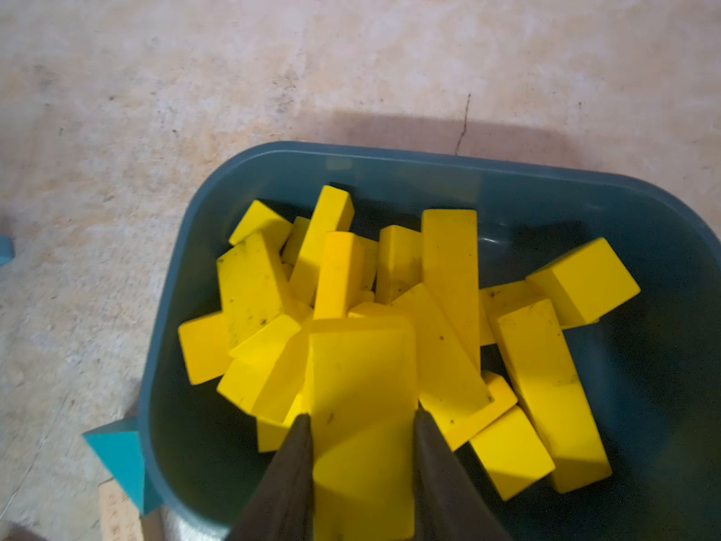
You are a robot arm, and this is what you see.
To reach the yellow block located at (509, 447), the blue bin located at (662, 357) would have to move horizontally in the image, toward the left.
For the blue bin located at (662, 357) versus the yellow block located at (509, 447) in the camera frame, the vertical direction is up.
